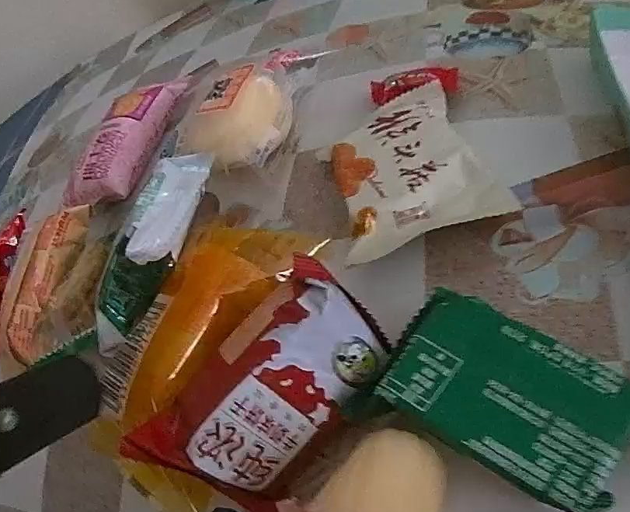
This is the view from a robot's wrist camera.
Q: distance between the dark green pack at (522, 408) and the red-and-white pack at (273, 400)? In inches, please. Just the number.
2.7

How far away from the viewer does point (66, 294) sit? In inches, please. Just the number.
9.1

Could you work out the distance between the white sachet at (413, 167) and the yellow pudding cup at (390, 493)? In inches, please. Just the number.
4.7

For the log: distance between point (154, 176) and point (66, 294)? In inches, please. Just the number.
3.6

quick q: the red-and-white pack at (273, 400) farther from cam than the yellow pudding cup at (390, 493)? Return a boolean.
true

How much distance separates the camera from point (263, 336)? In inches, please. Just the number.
5.3

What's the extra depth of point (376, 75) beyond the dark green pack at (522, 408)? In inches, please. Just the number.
5.9

